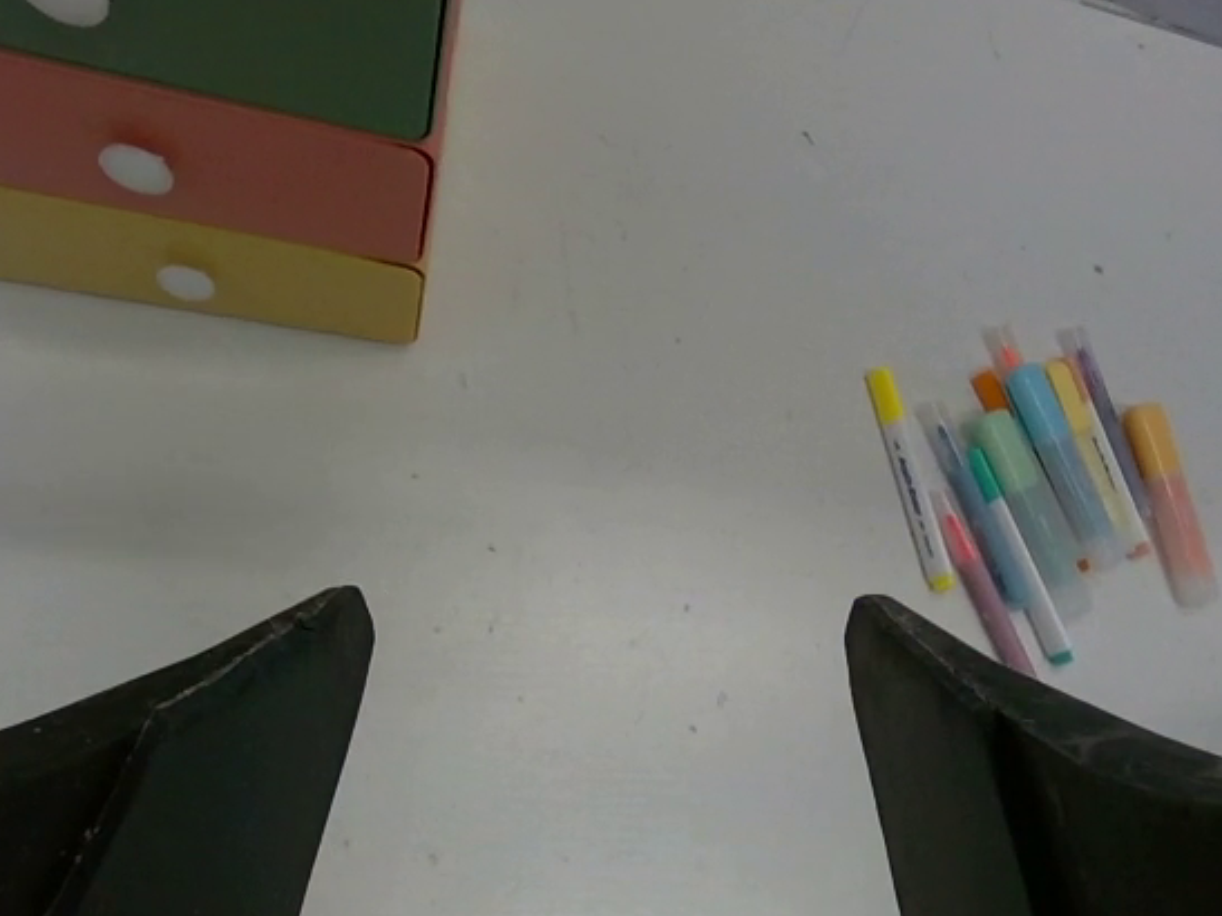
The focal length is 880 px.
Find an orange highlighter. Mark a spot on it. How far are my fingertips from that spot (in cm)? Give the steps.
Where the fingertips would meet: at (604, 612), depth ~ 14.9 cm
Orange highlighter: at (1147, 421), depth ~ 50.4 cm
Ahead = object depth - fingertip depth = 50.4 - 14.9 = 35.5 cm
Right of the fingertips ~ 30.2 cm
Down from the fingertips ~ -7.0 cm
Distance = sqrt(ahead**2 + right**2 + down**2) = sqrt(35.5**2 + 30.2**2 + (-7.0)**2) = 47.1 cm
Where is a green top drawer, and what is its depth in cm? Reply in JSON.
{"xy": [327, 45], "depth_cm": 23.4}
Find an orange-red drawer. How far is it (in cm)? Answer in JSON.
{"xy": [23, 123], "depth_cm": 26.9}
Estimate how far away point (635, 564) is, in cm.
41.3
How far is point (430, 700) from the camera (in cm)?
37.3
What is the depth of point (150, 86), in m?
0.25
